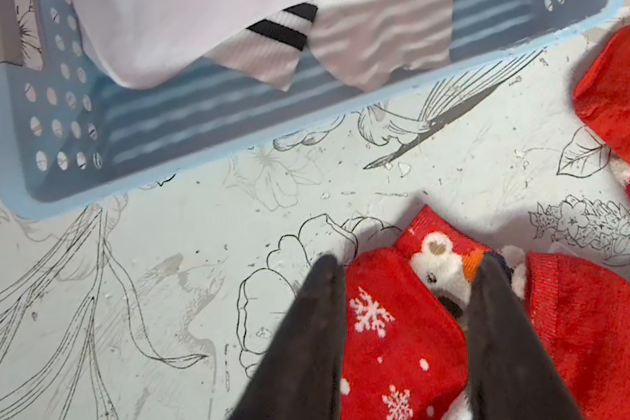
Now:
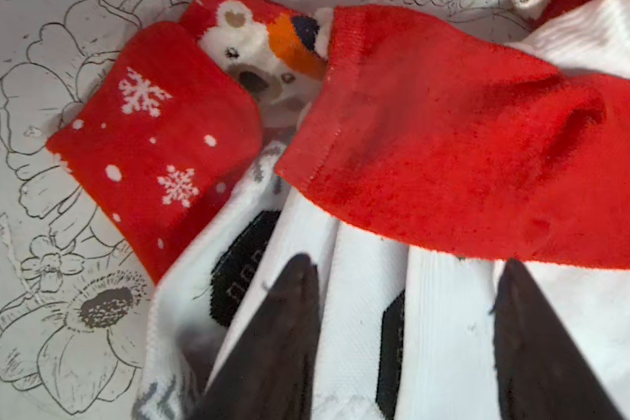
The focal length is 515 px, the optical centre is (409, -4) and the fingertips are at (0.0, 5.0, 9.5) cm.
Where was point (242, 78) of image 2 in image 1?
[442, 303]
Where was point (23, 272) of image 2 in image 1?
out of view
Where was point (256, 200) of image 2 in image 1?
out of view
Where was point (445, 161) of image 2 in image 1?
out of view
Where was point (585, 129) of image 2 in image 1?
out of view
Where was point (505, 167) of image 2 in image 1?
out of view
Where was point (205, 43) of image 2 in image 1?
[413, 267]
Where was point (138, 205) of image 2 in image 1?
out of view
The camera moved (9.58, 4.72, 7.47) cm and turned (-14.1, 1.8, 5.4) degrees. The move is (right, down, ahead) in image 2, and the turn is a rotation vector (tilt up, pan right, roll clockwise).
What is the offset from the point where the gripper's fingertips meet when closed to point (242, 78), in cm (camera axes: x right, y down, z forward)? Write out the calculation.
Same point in image 1: (442, 303)
Lens distortion: small
With the camera's turn undone = (442, 303) rotated by (14.1, -1.8, -5.4) degrees = (443, 147)
Parallax in x = 443 - 242 = 201 px
Pixels from centre = 443 - 409 = 34 px
Depth = (focal length × move right - pixels from centre × move ahead) / parallax = (515 × 9.58 - 34 × 7.47) / 201 = (4933.7 - 253.98) / 201 = 4679.72 / 201 = 23.3 cm
Right of the camera ≈ -7.6 cm
Down from the camera ≈ 3.5 cm
From the fingertips = (right, down, depth) - fingertips = (-7.6, 3.5, 23.3) - (0.0, 5.0, 9.5) = (-7.6, -1.5, 13.8) cm
Between the fingers? no
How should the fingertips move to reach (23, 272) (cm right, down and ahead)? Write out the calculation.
Same point in image 1: out of view, so can't triangulate
Depth by eye ≈ 22.7 cm
Right of the camera ≈ -17.0 cm
Down from the camera ≈ 11.5 cm
From the fingertips = (right, down, depth) - fingertips = (-17.0, 11.5, 22.7) - (0.0, 5.0, 9.5) = (-17.0, 6.5, 13.2) cm
Between the fingers? no
